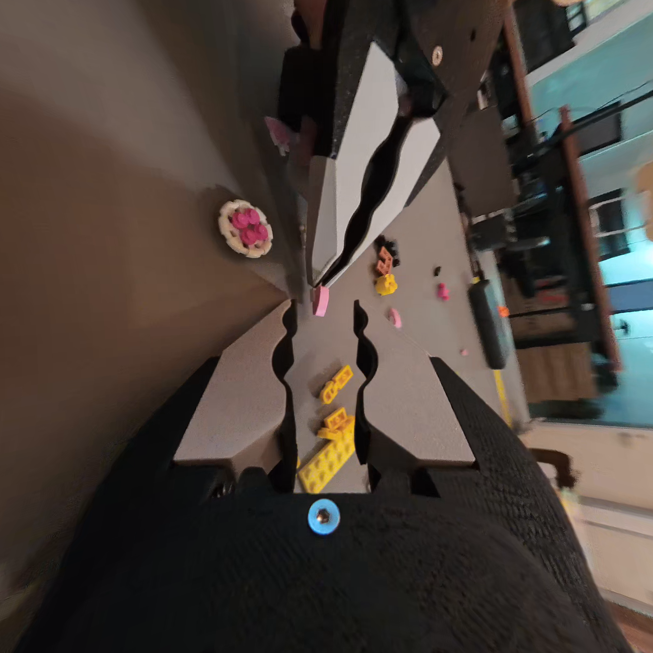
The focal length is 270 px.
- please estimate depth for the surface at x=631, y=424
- By my estimate, the surface at x=631, y=424 is 290.7 centimetres from the camera.
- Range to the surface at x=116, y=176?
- The estimated depth of the surface at x=116, y=176 from the camera is 10.4 centimetres.
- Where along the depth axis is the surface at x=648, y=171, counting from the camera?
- The camera is separated from the surface at x=648, y=171 by 105.5 centimetres.
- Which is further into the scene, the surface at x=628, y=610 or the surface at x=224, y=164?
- Of the surface at x=628, y=610 and the surface at x=224, y=164, the camera is farther from the surface at x=628, y=610.
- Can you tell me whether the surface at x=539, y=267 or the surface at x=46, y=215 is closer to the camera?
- Weighing the surface at x=539, y=267 against the surface at x=46, y=215 for camera distance, the nearer is the surface at x=46, y=215.
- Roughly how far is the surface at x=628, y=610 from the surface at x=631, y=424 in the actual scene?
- Measured point to point, the surface at x=628, y=610 and the surface at x=631, y=424 are 163.2 centimetres apart.
